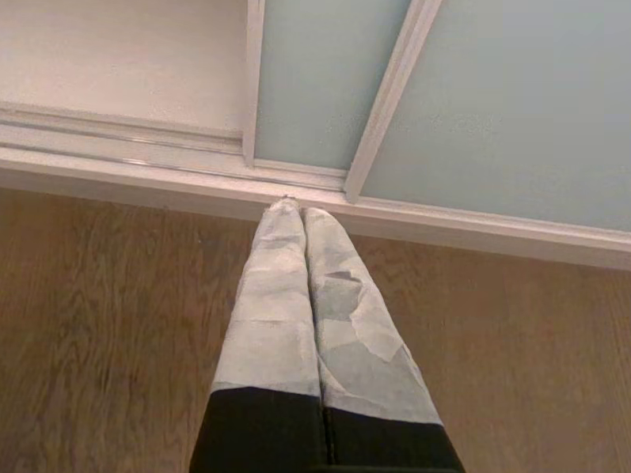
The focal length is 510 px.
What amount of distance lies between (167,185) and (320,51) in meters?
0.307

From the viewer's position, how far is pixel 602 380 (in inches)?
30.46

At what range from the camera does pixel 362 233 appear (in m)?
0.804

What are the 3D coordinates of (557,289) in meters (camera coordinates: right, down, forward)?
(0.366, 0.081, 0.826)

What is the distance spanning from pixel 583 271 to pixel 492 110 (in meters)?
0.399

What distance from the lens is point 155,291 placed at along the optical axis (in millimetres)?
717

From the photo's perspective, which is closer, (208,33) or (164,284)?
(164,284)

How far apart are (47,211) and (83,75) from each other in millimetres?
223

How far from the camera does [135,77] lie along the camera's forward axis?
2.573 ft

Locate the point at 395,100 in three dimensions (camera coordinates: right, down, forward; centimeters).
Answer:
(8.3, -14.6, 56.6)

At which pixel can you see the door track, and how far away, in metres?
[58,144], 0.717 metres

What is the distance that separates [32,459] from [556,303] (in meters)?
0.767

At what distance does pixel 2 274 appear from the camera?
689 millimetres

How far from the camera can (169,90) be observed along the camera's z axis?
784 millimetres

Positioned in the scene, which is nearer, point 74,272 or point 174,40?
point 74,272

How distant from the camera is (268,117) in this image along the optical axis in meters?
0.659

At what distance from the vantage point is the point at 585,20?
484 mm
